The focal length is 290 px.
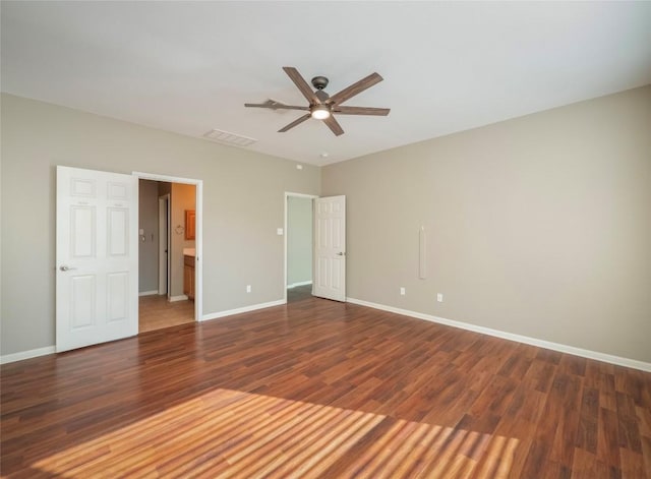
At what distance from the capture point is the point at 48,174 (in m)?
3.26

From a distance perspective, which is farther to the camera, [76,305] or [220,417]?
[76,305]

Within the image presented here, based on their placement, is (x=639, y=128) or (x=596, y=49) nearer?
(x=596, y=49)

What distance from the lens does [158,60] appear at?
8.20 feet

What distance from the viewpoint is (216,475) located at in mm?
1621

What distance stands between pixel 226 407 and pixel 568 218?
13.2 feet

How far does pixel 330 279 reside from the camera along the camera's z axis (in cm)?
592

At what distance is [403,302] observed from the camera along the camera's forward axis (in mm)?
4844

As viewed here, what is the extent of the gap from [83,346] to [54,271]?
945 mm

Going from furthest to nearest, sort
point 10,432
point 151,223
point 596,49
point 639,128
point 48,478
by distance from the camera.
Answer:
1. point 151,223
2. point 639,128
3. point 596,49
4. point 10,432
5. point 48,478

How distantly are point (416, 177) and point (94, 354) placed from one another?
4.89m

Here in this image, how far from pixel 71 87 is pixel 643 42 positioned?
5130mm

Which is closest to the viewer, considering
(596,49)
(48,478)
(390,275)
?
(48,478)

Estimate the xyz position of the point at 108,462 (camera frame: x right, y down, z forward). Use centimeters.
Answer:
(-129, 132, 171)

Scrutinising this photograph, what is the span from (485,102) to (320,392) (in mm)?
3485

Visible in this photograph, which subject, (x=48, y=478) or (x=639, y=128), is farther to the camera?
(x=639, y=128)

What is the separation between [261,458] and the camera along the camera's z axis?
175cm

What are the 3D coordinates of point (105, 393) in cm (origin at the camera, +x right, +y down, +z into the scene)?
(-188, 131, 246)

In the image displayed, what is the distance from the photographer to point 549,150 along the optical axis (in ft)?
11.3

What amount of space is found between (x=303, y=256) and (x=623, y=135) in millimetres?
6246

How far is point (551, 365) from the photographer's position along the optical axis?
9.86 feet

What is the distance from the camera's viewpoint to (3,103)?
300 cm

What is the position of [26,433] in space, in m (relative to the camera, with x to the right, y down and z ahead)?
(-2.02, 1.31, 1.95)
